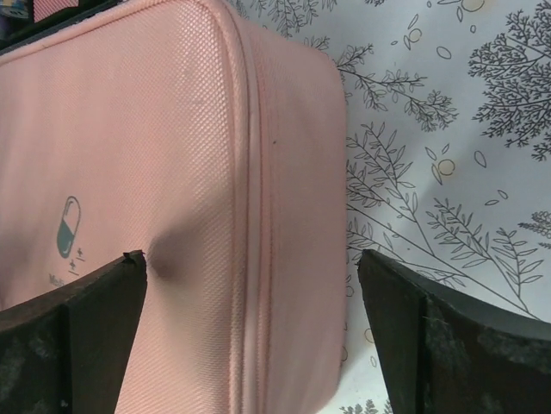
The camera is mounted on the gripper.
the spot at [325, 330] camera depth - 7.6 inches
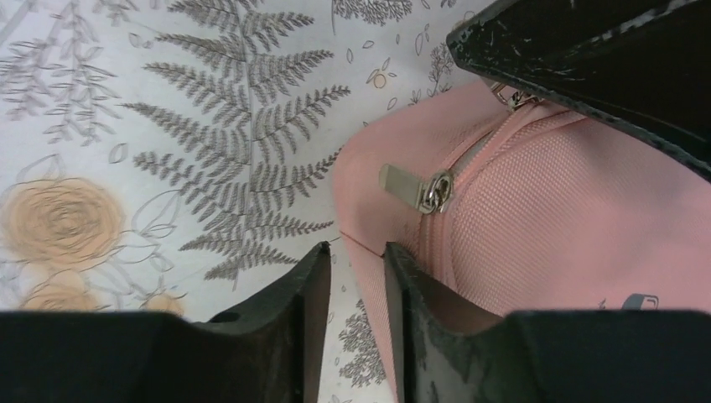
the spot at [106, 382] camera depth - 1.2 inches
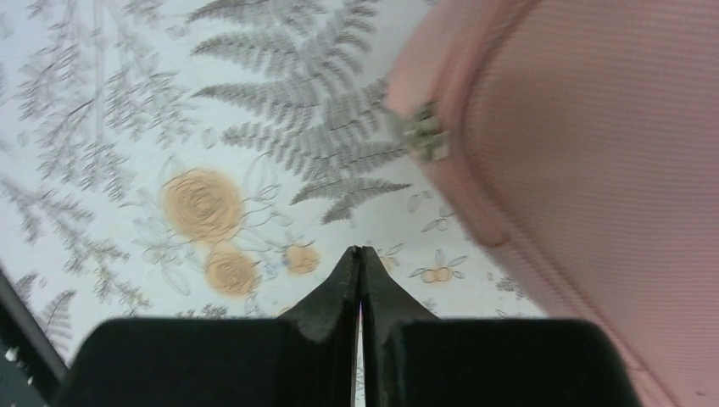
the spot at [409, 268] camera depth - 8.2 inches
